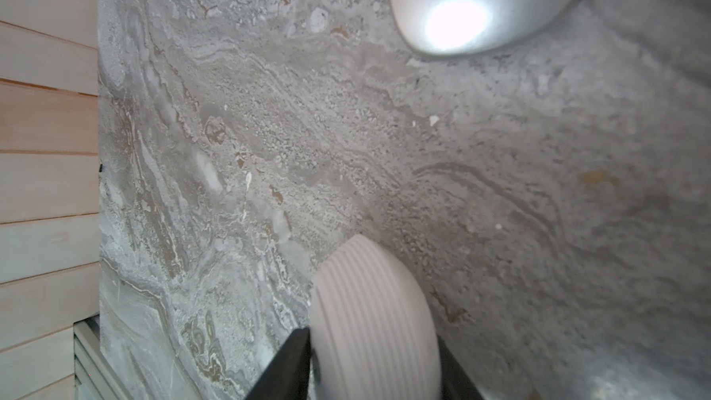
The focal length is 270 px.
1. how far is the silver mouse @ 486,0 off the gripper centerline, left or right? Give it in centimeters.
right 3.4 centimeters
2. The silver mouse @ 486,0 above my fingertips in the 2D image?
yes
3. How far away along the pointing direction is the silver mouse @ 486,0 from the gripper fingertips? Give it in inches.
1.1 inches
